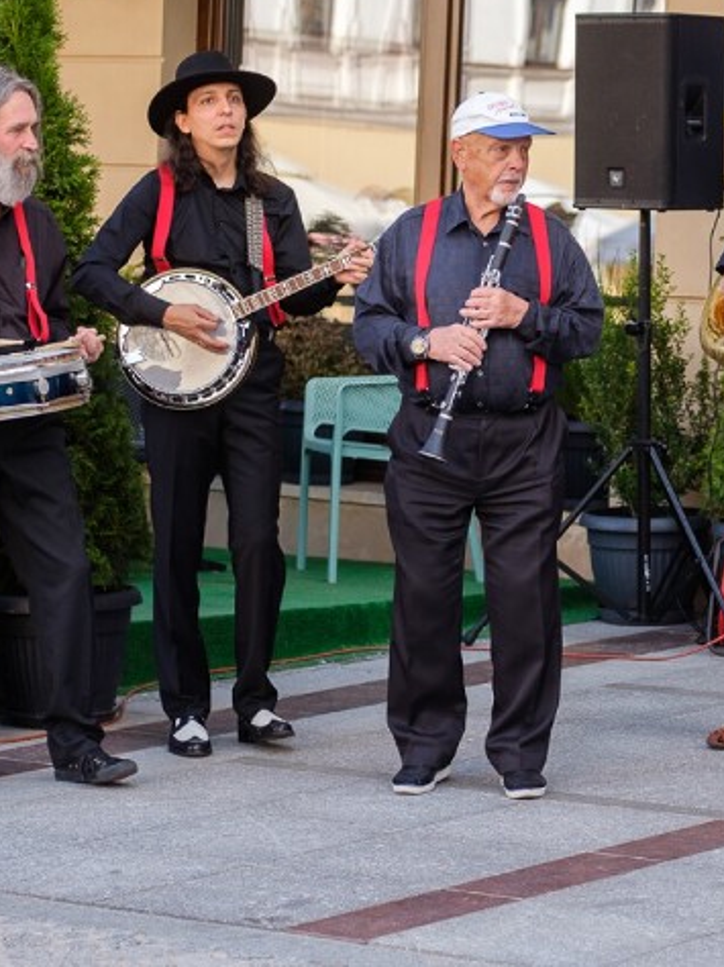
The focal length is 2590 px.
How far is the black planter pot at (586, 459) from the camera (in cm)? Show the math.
Edge pixels: (574, 419), (574, 507)
Physical size ≈ 37.8 cm
Size in pixels = 507 − 419 = 88 px
Depth = focal length × physical size ÷ size in pixels = 2590 × 37.8 ÷ 88 = 1112.5 cm
